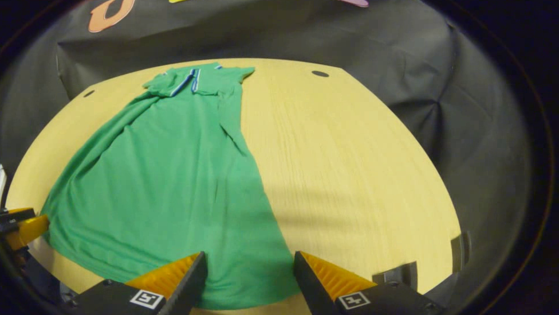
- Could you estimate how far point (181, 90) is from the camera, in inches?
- Roughly 12.7 inches
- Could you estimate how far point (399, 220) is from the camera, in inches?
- Roughly 7.1 inches
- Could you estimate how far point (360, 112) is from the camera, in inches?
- Roughly 14.0 inches
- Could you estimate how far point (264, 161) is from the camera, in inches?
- Roughly 8.5 inches
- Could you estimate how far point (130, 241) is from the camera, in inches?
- Roughly 4.3 inches
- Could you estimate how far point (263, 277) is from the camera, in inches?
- Roughly 4.7 inches
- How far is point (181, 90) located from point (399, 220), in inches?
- Roughly 17.9 inches
